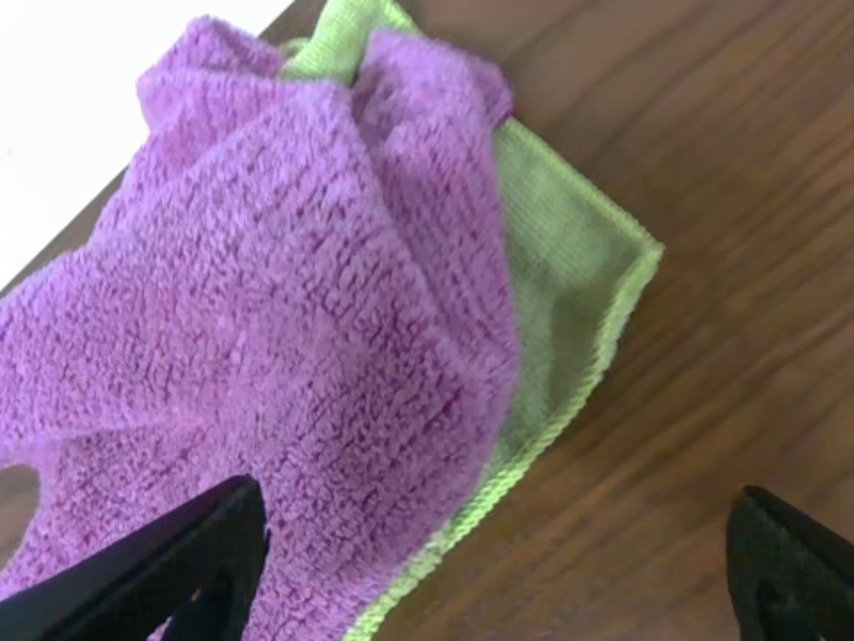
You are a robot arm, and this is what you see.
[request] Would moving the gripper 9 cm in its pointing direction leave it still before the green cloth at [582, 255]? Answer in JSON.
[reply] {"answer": false}
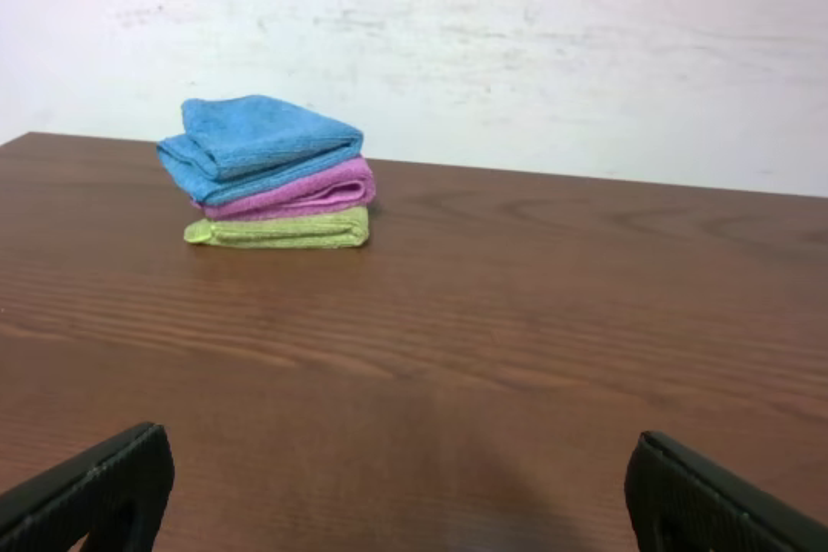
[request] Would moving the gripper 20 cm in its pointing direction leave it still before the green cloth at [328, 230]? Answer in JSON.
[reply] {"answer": true}
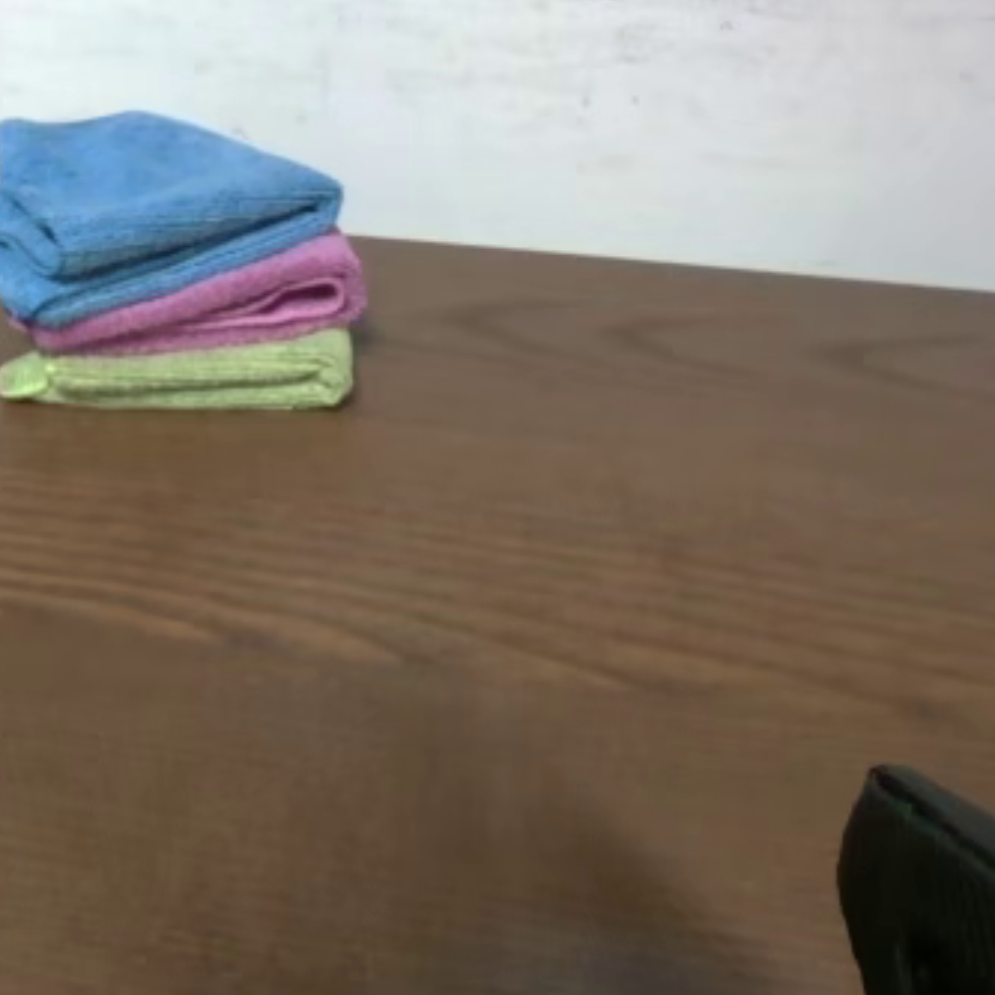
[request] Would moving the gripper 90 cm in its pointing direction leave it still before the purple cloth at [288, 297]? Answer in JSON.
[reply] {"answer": false}
